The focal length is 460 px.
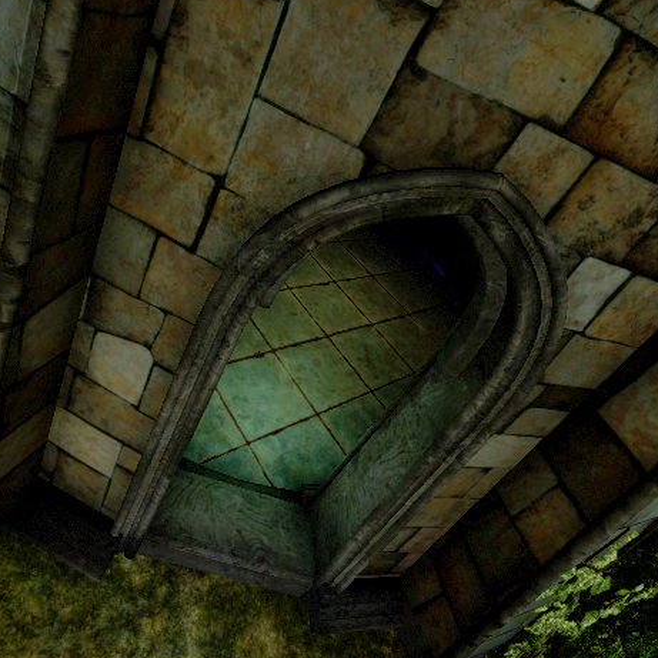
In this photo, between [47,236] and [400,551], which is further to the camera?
[400,551]

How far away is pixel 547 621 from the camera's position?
3893 mm

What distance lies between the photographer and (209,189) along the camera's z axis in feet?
7.32

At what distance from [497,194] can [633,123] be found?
609mm

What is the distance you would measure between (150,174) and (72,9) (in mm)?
916

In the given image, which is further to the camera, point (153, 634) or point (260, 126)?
point (153, 634)

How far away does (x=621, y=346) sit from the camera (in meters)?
3.03

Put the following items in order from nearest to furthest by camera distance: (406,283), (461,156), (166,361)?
(461,156) < (166,361) < (406,283)

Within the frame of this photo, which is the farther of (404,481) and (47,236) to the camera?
(404,481)

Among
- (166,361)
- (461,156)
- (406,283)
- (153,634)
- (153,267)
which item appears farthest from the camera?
(406,283)

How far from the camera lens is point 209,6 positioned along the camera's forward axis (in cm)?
181

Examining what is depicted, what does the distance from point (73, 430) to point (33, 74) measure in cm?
271

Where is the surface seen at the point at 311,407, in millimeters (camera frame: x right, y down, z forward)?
(-251, 1007, 6195)

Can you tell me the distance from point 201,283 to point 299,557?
3107mm

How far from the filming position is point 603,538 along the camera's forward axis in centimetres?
318

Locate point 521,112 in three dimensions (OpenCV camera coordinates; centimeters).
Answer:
(81, -93, 191)

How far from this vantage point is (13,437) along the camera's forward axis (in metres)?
3.06

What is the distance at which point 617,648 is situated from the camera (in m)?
3.81

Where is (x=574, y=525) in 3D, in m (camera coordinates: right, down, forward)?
(1.64, 1.30, 3.38)

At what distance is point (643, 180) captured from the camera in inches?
85.1

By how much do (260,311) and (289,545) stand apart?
3.49 meters

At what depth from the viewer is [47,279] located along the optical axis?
2328mm

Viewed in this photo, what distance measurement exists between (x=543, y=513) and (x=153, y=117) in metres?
3.66
